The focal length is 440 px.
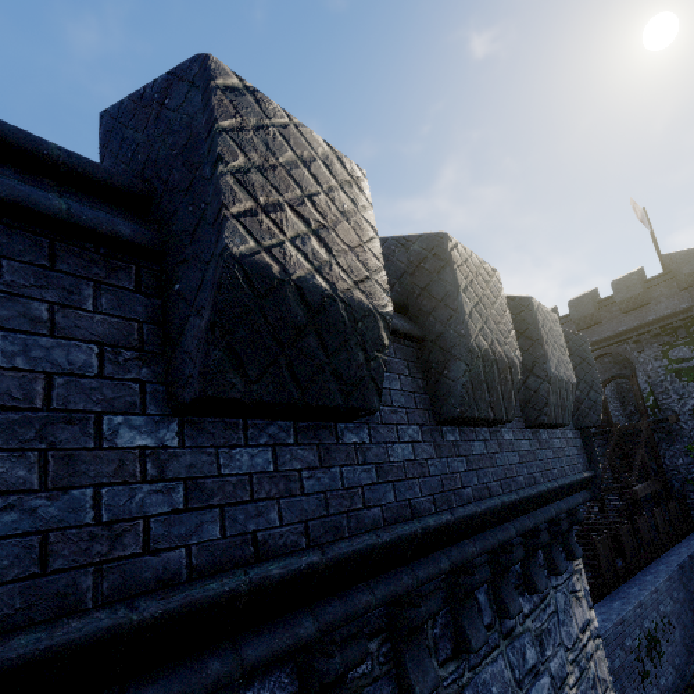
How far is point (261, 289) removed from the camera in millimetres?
2228

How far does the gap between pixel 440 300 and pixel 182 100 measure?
2.60 meters

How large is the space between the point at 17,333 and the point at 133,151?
1.48 meters

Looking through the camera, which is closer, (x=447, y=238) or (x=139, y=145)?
(x=139, y=145)

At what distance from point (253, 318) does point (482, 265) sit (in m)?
3.39

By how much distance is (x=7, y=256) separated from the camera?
1.89 meters

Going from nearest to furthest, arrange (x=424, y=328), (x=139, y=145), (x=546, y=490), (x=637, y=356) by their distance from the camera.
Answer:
(x=139, y=145) < (x=424, y=328) < (x=546, y=490) < (x=637, y=356)

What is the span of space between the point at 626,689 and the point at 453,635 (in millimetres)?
10067

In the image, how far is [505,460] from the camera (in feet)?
16.6

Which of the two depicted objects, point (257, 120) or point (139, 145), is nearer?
point (257, 120)

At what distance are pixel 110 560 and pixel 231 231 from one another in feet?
4.88

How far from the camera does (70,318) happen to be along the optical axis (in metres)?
1.98

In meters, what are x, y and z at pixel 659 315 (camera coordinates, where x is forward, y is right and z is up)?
(21.80, 15.82, 1.54)

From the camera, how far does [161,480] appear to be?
2.02 metres

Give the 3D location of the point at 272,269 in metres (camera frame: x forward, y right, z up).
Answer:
(2.28, -0.36, 0.37)

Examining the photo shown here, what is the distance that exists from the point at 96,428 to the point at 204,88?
68.0 inches

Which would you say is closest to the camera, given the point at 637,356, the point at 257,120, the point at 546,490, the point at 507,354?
the point at 257,120

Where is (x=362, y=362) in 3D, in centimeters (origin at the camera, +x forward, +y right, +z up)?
(283, 11, -11)

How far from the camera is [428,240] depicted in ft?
14.5

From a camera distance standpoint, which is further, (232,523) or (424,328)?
(424,328)

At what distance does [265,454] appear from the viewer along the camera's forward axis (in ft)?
8.20

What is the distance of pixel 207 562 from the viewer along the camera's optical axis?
6.69 feet

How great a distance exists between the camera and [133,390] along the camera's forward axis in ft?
6.80
